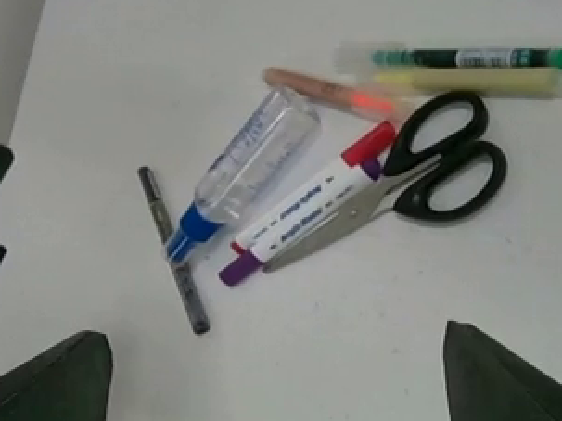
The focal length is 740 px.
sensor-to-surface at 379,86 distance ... 40cm.
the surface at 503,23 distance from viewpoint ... 36cm.
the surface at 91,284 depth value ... 55cm.
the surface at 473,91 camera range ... 36cm.
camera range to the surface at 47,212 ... 62cm.
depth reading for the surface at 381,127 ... 39cm.
